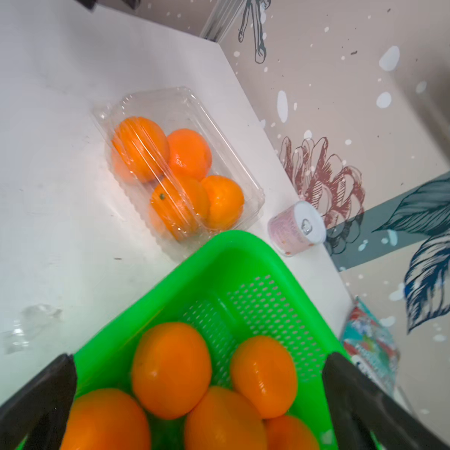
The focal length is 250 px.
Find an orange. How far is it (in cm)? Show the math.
Pixel: (173, 363)
Opposite edges: (131, 371), (211, 371)
Size in pixels = 211 − 131 = 80 px
Real size ≈ 7.3 cm
Distance = focal length × real size / size in pixels = 250 × 7.3 / 80 = 22.8 cm
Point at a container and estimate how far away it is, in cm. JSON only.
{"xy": [297, 230], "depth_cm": 40.4}
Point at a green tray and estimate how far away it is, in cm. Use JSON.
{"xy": [233, 291], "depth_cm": 31.9}
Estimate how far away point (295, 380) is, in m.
0.270
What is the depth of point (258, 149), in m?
0.543
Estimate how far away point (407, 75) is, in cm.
42.2
